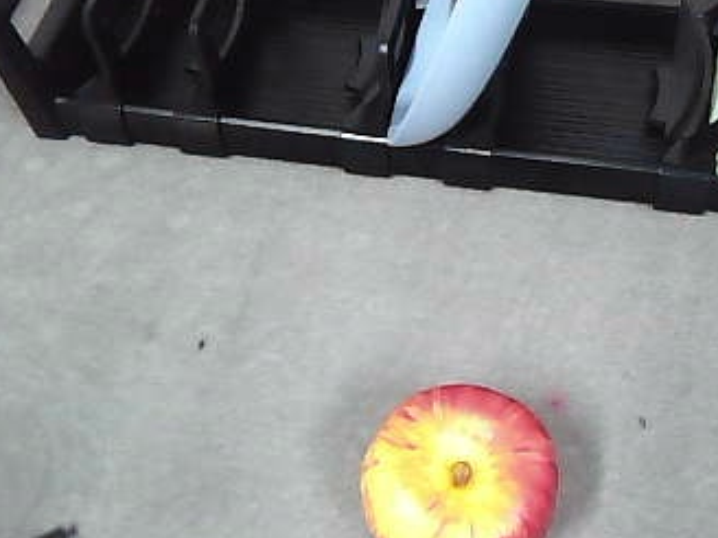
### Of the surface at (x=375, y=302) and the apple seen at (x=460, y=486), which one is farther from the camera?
the surface at (x=375, y=302)

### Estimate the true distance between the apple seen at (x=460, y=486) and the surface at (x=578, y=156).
Around 18.9 cm.

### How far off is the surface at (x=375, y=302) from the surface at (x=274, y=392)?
Somewhere around 6.1 cm.

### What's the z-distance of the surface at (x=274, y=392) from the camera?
About 42.9 cm.

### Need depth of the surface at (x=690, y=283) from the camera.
The camera is 43.3 cm from the surface at (x=690, y=283).

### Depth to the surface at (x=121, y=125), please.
About 50.5 cm.

